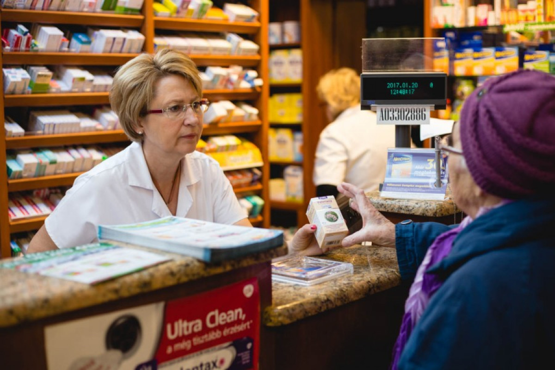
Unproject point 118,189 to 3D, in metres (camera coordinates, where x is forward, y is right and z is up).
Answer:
(2.46, -0.60, -0.02)

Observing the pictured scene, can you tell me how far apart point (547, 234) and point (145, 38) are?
4062 millimetres

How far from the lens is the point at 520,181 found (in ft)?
4.29

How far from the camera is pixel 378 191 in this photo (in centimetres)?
278

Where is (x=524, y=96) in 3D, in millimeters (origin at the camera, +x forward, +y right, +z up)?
(1305, 496, 178)

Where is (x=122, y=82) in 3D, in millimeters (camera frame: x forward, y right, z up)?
(2641, -628, 416)

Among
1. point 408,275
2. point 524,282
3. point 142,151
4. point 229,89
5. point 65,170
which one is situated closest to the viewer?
point 524,282

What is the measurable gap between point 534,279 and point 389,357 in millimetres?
949

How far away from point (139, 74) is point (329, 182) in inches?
90.0

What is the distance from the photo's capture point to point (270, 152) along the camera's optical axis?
23.3ft

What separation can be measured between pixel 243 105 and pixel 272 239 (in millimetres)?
4303

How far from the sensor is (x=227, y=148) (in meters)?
5.57

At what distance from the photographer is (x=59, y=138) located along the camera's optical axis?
4422mm

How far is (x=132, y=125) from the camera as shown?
2664mm

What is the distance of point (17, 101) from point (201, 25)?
1702mm

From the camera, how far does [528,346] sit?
1280mm

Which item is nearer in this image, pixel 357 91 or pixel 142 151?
pixel 142 151

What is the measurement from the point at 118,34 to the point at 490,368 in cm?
399

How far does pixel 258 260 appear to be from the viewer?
154cm

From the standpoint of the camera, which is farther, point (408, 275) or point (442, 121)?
point (442, 121)

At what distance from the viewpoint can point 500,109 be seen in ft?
4.27

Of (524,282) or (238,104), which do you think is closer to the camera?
(524,282)

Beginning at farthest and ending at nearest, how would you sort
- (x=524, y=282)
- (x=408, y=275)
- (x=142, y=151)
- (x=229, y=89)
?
(x=229, y=89) > (x=142, y=151) > (x=408, y=275) > (x=524, y=282)
